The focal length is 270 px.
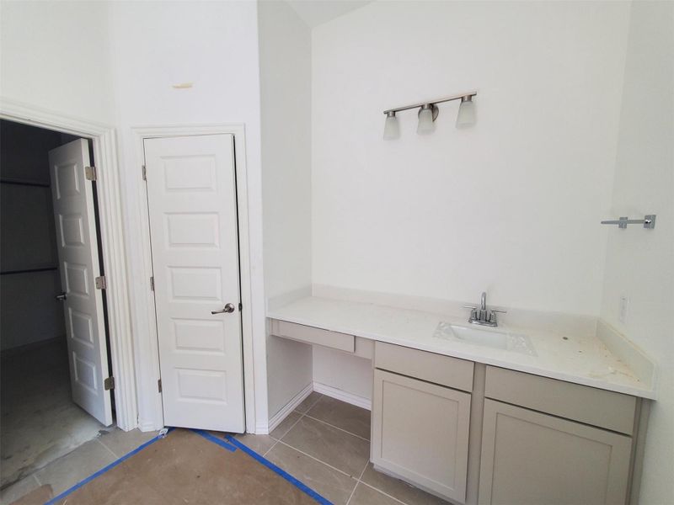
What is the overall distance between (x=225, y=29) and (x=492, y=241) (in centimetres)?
221

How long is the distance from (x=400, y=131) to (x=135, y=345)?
249 cm

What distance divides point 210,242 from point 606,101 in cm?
245

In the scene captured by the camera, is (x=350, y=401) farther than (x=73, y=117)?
Yes

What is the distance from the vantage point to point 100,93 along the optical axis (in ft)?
5.71

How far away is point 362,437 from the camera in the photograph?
1968 millimetres

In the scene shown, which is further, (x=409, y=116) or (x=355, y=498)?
(x=409, y=116)

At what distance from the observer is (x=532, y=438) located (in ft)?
3.98

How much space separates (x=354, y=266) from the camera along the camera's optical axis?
7.29 ft

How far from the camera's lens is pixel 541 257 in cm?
163

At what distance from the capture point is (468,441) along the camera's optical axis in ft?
4.42

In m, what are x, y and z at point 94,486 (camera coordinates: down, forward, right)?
(1.37, 1.56, -1.41)

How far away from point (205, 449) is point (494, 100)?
2991mm

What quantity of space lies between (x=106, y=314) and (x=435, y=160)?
102 inches

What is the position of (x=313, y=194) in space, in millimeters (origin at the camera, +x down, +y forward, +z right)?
(-502, 2328, -202)

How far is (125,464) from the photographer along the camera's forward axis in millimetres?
1709

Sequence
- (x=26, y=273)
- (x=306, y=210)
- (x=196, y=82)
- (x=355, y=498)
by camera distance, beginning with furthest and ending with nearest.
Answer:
(x=26, y=273)
(x=306, y=210)
(x=196, y=82)
(x=355, y=498)

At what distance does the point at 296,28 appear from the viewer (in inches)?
80.4

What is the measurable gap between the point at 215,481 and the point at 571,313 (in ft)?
7.68

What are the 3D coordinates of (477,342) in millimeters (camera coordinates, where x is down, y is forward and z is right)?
(570, 1683, 882)

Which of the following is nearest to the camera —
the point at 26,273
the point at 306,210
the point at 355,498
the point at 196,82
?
the point at 355,498

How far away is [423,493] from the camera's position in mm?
1548
